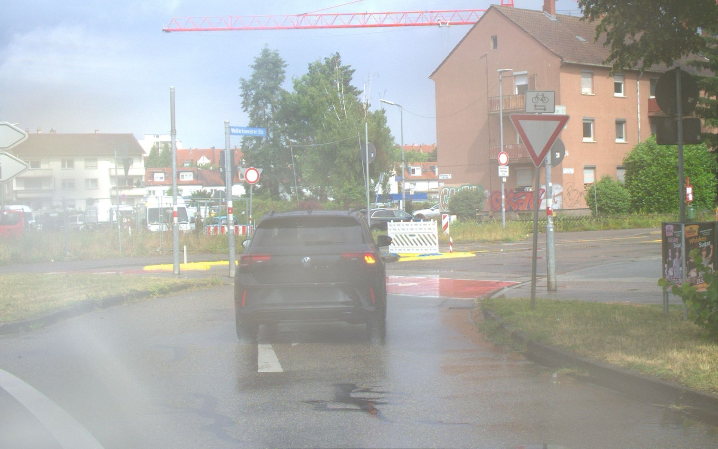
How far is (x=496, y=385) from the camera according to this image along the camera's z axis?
10991 mm

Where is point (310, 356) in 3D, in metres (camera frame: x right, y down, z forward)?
(-0.51, 1.50, 14.17)

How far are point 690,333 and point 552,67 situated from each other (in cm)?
6052

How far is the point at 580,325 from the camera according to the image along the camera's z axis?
1508 cm

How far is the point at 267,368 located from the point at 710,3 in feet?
21.9

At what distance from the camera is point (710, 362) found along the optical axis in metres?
11.6

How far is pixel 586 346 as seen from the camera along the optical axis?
1281cm

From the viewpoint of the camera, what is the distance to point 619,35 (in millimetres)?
16873

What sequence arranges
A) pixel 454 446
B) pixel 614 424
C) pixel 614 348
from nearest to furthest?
pixel 454 446
pixel 614 424
pixel 614 348

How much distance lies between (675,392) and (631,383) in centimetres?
70

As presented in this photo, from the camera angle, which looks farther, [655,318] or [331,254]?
[655,318]

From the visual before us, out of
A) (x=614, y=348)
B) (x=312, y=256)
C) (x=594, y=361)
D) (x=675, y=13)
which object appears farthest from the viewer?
(x=675, y=13)

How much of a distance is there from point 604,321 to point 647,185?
194 feet

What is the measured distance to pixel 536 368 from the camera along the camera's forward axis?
1372 cm

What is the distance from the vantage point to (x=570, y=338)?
13945 mm

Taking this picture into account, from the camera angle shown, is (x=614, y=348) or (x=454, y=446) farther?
(x=614, y=348)

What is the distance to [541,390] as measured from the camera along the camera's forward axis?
1097 cm

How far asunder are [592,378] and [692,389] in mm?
1647

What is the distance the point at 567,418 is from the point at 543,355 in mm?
4126

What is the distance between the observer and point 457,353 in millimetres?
14201

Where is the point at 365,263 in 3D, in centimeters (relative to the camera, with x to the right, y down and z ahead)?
(10, 48, 1424)

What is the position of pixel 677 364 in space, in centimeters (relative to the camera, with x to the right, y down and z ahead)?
(289, 129, 1155)

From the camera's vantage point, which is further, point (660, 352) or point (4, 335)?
point (4, 335)
